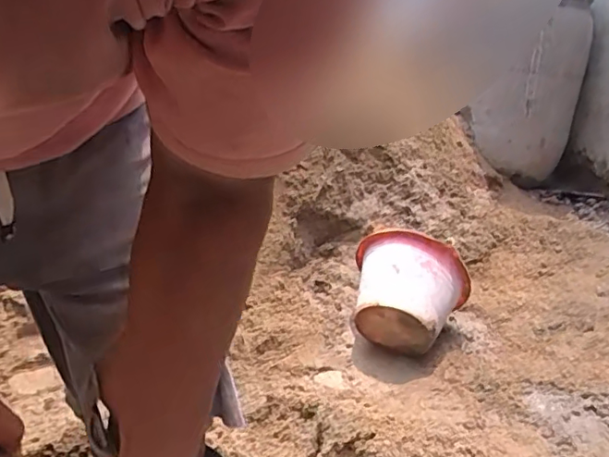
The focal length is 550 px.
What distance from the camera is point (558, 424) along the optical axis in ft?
3.614

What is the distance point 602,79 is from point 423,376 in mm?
1979

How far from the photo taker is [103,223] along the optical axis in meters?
0.549

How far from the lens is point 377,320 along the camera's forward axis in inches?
50.20

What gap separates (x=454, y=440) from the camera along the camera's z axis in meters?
0.965

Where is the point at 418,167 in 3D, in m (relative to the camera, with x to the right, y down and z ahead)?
(0.395, -0.210, 1.883)

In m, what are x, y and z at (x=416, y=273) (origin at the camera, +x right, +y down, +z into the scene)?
(0.270, 0.108, 1.312)

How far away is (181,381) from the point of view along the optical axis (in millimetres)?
392

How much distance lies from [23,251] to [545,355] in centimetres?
121.6

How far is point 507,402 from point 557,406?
108 mm

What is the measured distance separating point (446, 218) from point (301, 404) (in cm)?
93.4

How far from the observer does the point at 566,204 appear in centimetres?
230.5

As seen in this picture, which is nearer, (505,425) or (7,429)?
(7,429)

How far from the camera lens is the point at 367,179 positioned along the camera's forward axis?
1773 millimetres

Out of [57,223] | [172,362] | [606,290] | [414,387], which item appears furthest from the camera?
[606,290]

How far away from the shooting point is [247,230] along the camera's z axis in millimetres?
417

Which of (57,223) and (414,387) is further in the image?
(414,387)

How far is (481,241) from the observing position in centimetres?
175.4

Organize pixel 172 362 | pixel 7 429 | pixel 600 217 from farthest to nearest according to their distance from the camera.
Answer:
pixel 600 217, pixel 7 429, pixel 172 362

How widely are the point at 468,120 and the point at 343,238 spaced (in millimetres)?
1030

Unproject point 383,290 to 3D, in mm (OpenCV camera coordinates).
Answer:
(189, 148, 1292)

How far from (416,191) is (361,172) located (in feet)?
0.624
